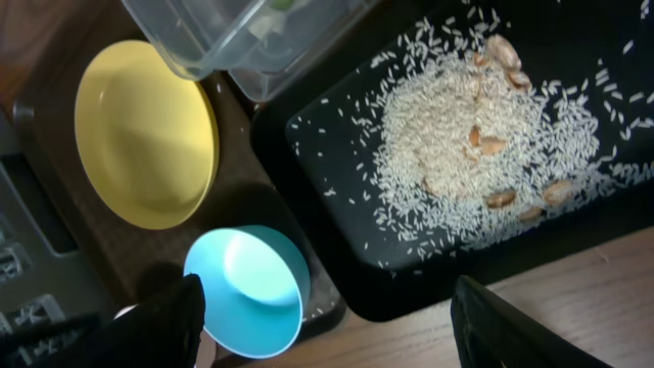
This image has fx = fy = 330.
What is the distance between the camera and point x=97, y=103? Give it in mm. Somewhere near 357 millimetres.
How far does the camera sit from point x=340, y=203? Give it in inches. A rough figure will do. It's about 11 inches away.
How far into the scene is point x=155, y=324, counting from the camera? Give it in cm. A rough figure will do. 7 centimetres or so.
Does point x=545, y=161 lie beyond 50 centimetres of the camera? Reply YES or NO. NO
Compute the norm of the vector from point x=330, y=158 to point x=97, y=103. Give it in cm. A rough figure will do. I get 27 centimetres.
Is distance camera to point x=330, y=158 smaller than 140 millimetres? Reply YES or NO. NO
